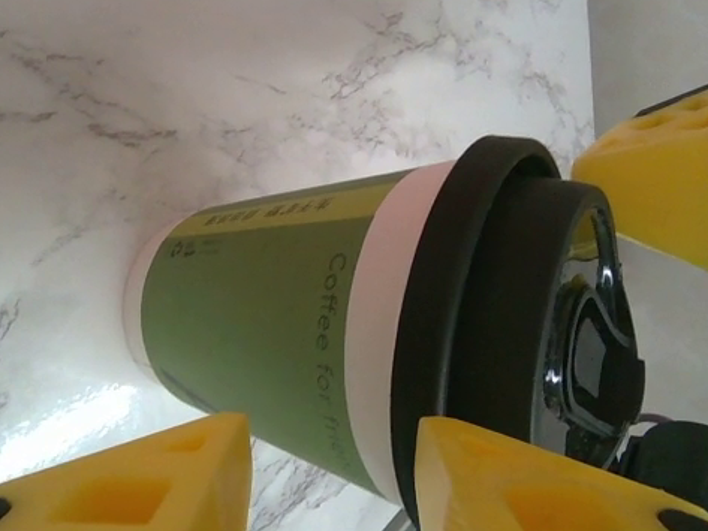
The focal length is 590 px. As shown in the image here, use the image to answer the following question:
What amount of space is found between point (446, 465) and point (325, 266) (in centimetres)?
5.1

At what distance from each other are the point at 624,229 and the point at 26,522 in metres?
0.14

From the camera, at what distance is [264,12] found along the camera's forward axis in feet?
0.70

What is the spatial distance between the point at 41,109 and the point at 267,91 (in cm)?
8.5

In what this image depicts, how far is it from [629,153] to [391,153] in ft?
0.50

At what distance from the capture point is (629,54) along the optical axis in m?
0.56

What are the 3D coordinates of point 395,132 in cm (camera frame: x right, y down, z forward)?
(2.0, -6.4, 28.4)

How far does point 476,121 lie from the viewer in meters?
0.35

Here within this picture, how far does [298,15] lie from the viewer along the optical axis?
0.747ft

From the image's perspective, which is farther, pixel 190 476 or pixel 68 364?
pixel 68 364

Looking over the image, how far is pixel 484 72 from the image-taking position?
356 millimetres

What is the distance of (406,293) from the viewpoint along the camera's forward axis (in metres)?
0.10

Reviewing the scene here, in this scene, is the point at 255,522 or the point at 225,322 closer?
the point at 225,322

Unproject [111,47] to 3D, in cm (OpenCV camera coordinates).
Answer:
(-7.1, -6.4, 16.7)

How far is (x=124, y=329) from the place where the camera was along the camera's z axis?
0.573ft

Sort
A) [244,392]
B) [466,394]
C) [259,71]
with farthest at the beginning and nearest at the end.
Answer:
1. [259,71]
2. [244,392]
3. [466,394]

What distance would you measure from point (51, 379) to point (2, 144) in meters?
0.06

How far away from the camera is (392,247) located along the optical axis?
109 mm

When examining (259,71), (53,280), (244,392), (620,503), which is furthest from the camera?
(259,71)

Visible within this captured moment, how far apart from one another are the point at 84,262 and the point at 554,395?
0.422 feet

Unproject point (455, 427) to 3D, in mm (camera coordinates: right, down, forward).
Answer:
(15, 23, 85)

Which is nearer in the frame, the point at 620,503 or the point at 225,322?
the point at 620,503

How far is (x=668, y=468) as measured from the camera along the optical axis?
1.069ft
